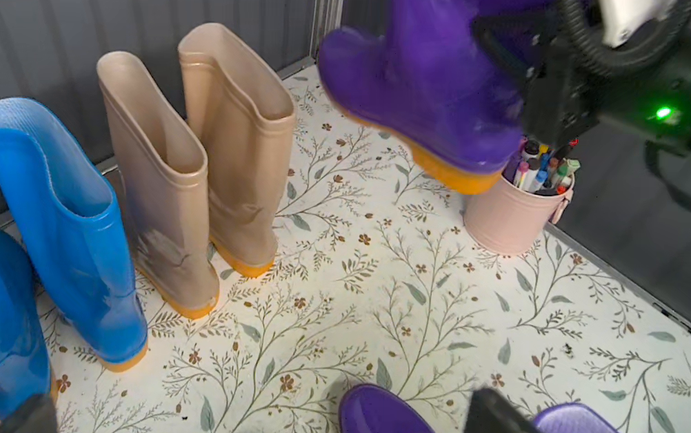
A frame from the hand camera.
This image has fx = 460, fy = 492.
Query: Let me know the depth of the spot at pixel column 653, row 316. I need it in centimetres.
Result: 66.3 centimetres
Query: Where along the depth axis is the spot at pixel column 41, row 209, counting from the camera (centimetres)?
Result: 37.0 centimetres
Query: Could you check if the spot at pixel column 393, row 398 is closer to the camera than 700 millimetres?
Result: yes
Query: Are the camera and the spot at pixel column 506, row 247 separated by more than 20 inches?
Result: yes
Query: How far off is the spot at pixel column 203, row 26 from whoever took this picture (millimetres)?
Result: 429 millimetres
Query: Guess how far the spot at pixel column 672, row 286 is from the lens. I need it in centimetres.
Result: 71.4 centimetres
